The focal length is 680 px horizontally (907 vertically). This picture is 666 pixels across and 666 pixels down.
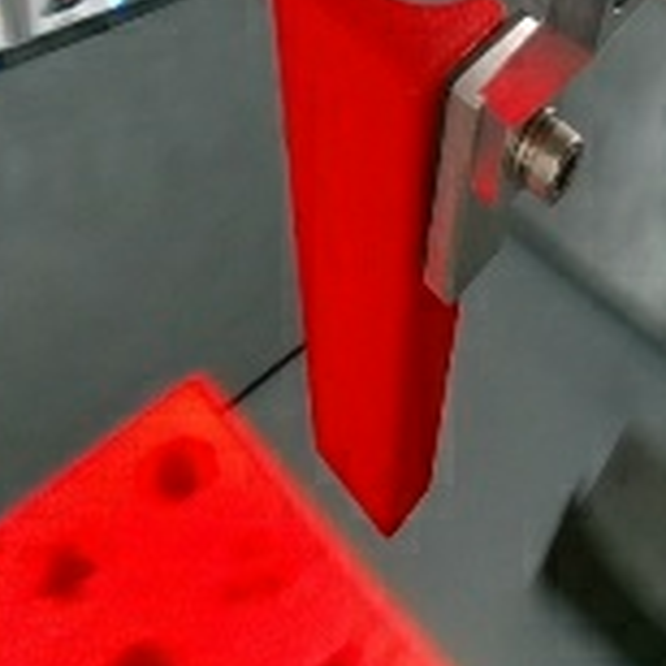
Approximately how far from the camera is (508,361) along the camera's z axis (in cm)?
53.8

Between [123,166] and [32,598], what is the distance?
0.682ft

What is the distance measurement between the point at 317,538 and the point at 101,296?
18.1cm

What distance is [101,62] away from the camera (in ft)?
1.432

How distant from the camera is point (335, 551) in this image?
0.374 m

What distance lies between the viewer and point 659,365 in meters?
0.550

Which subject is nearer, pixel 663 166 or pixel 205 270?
pixel 205 270

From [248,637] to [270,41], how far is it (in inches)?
12.88

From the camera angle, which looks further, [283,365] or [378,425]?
[283,365]

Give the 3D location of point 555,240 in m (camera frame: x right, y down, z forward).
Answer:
(0.201, -0.063, 0.608)

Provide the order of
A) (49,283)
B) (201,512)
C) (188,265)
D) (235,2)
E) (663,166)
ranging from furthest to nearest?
(663,166), (235,2), (188,265), (49,283), (201,512)

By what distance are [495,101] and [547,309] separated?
49.6 cm

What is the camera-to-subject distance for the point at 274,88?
510mm

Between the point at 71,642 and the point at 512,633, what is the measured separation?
25.0cm

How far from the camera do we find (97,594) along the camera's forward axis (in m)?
0.348

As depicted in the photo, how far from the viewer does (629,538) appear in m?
0.446

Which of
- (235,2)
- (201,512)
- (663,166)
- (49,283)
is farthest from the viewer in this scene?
(663,166)

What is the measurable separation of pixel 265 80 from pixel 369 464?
1.178ft

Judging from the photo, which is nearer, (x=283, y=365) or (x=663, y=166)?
(x=283, y=365)

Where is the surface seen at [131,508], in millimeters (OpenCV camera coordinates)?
(-112, 73, 378)

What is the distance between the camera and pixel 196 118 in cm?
47.3

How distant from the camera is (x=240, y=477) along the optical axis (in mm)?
395

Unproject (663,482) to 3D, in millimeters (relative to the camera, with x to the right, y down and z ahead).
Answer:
(220, 74, 447)
